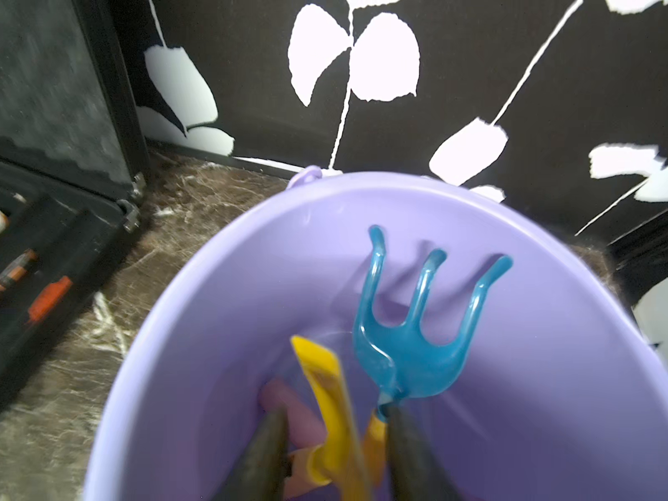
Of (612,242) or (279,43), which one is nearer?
(279,43)

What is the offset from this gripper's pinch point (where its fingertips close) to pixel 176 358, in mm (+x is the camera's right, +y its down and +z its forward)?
(-59, -15, 10)

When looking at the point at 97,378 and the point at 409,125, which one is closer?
the point at 97,378

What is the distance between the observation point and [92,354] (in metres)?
0.245

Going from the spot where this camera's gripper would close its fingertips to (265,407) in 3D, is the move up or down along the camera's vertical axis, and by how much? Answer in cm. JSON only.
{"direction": "down", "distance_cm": 5.3}

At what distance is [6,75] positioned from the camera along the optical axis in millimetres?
242

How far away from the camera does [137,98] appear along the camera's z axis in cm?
36.2

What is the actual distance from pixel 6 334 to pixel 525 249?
393mm

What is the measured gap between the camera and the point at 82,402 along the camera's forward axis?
0.745 ft

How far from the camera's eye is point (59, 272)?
263 mm

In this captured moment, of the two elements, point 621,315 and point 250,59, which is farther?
point 250,59

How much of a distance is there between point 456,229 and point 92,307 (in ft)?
1.060

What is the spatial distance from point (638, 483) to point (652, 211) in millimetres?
446

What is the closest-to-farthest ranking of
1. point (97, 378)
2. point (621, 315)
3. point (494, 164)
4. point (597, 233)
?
point (621, 315)
point (97, 378)
point (494, 164)
point (597, 233)

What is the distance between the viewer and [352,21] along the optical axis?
10.63 inches

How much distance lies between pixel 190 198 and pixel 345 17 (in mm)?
247

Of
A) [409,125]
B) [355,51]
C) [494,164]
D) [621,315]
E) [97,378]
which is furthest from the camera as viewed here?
[494,164]

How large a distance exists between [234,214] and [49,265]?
17.3 cm

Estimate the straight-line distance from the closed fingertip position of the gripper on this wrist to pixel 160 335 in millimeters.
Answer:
66

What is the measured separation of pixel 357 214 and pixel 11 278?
30.5 cm

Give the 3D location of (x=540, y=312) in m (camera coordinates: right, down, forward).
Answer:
(0.115, 0.032, 0.156)

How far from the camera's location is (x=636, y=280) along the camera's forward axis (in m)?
0.430

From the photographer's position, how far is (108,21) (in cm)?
20.4

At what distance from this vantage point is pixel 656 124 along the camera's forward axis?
302 mm

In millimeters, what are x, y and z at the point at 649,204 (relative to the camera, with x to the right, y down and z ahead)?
(429, -58, 382)

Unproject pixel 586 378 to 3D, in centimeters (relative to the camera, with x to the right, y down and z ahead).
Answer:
(12.4, 5.8, 13.6)

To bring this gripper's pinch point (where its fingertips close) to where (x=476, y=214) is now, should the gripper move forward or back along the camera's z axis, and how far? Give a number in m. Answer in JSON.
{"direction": "forward", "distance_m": 0.065}
